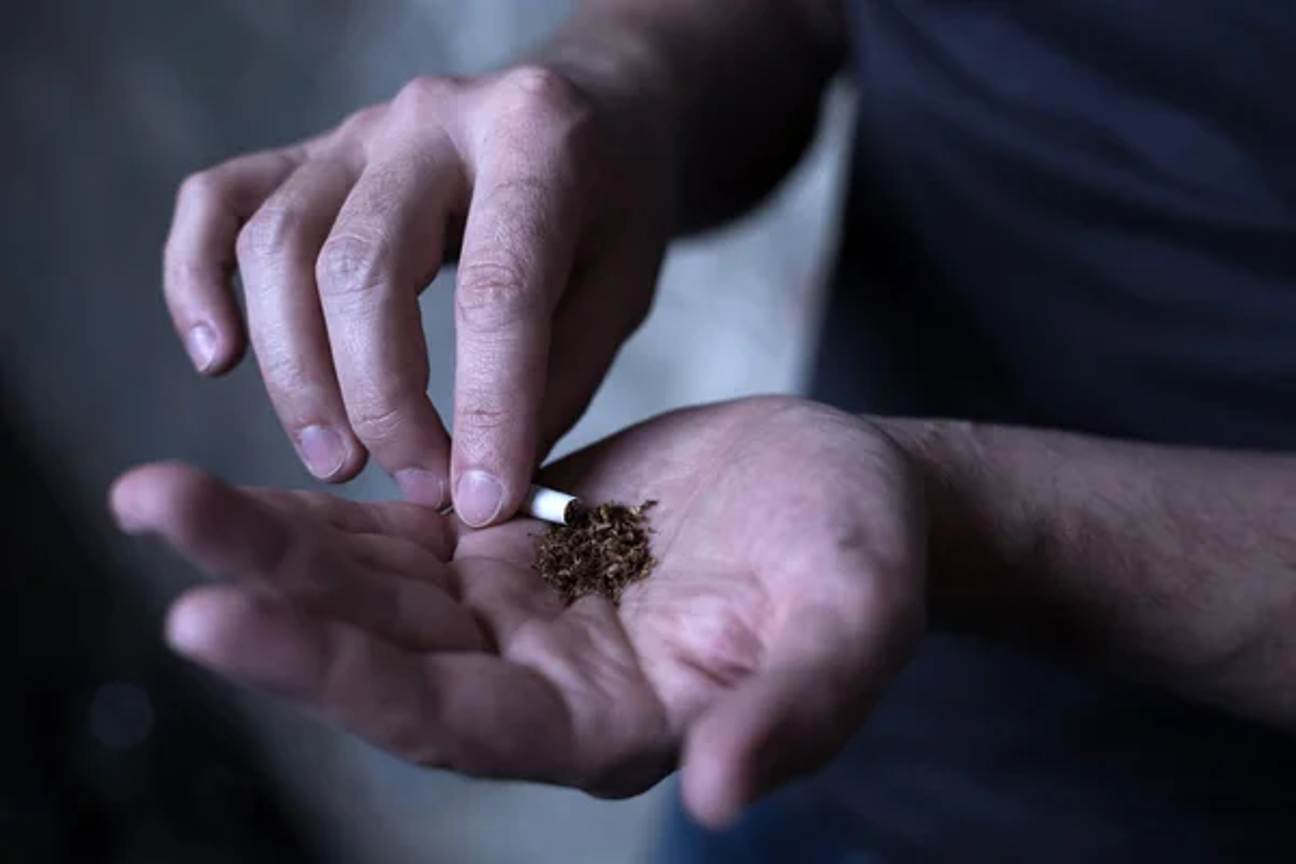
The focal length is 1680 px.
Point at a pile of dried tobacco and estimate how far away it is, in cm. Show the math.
Location: (597, 551)
Opposite edges: (541, 573), (651, 530)
Size in the image = √((651 - 541)² + (573 - 530)²) = 118 px
Actual size ≈ 2.7 cm
Depth = focal length × actual size / size in the image = 1680 × 2.7 / 118 = 38.4 cm
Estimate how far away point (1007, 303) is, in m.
0.490
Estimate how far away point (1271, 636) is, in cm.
38.9
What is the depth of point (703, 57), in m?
0.501
